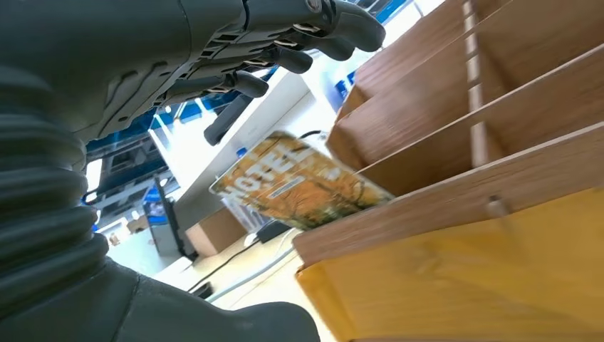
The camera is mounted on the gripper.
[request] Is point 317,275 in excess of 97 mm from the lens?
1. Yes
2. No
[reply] 1
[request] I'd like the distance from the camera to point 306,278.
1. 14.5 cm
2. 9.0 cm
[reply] 1
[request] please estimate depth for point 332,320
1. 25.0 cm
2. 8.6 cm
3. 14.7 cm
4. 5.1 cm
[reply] 3
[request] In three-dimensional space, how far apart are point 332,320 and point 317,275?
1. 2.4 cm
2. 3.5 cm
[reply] 1
